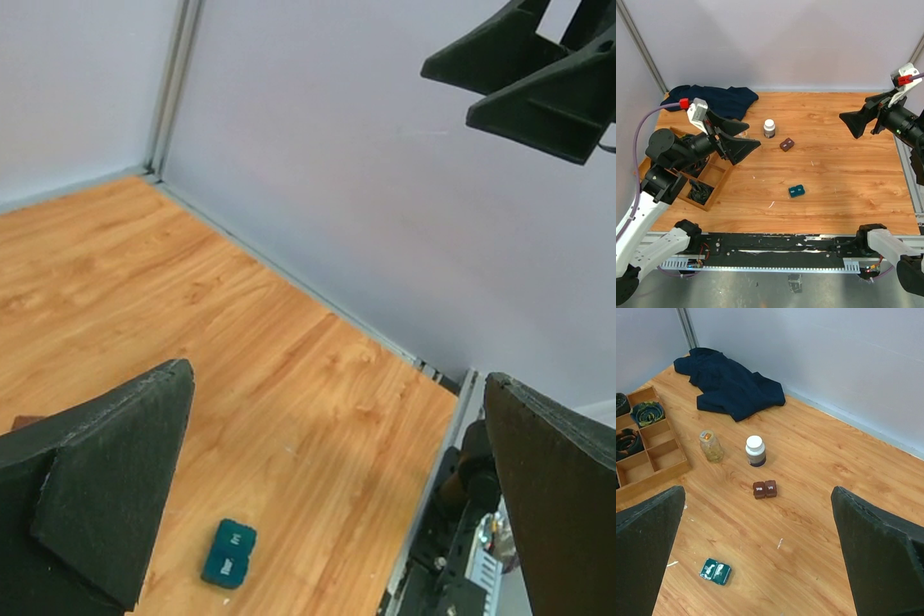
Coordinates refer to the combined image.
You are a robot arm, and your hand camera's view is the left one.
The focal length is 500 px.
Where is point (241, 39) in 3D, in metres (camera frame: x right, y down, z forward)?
(-0.111, -0.443, 0.836)

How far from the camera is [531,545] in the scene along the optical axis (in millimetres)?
105

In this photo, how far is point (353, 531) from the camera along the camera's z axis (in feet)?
1.89

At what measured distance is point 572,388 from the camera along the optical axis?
2.726 ft

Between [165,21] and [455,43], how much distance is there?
0.65m

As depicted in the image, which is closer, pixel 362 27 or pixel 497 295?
pixel 362 27

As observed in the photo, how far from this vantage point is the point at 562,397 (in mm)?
847

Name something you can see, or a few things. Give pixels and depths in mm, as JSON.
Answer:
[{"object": "small teal case", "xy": [228, 553], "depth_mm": 483}]

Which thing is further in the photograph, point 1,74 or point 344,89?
point 344,89

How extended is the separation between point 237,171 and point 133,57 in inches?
9.71

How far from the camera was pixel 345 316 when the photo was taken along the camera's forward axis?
0.93 meters

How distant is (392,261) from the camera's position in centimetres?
88.4

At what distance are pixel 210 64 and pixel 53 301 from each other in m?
0.50

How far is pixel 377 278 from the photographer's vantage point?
0.91 m

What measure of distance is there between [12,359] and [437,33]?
69.2 cm

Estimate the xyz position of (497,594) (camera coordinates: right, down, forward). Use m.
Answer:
(0.228, 0.344, 0.582)

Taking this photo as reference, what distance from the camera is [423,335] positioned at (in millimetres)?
921
